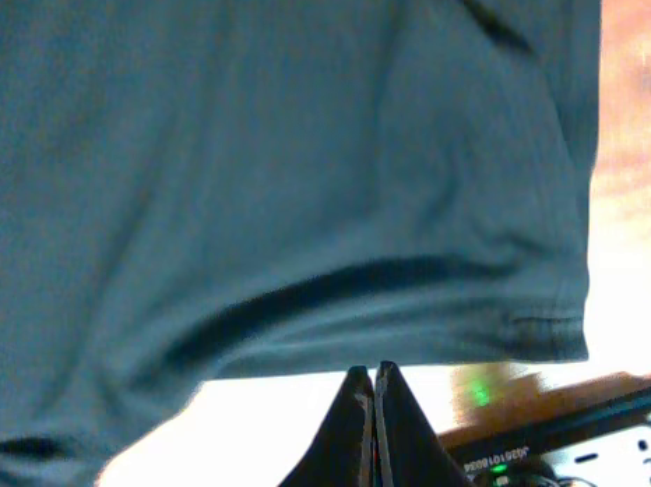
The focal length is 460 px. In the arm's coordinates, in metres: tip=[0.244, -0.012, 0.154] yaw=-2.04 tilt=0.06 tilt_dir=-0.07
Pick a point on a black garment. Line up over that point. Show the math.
Black garment: pixel (257, 172)
Going straight down, the gripper lands at: (379, 186)
Offset right in the image ~ -0.066 m
Offset up in the image ~ 0.007 m
Image right, in the arm's axes = (cos(yaw), sin(yaw)) = (cos(-2.04), sin(-2.04)) = (-0.452, -0.892)
Image up, in the arm's axes = (-sin(yaw), cos(yaw)) = (0.892, -0.452)
Move = offset right * image right + offset up * image up = -0.066 * (-0.452, -0.892) + 0.007 * (0.892, -0.452) = (0.036, 0.056) m
New position = tip + move = (0.244, -0.012) + (0.036, 0.056) = (0.280, 0.044) m
Distance to move = sqrt(0.036**2 + 0.056**2) = 0.067 m
Lined up before moving (within 0.02 m)? 0.067 >= 0.02, so no
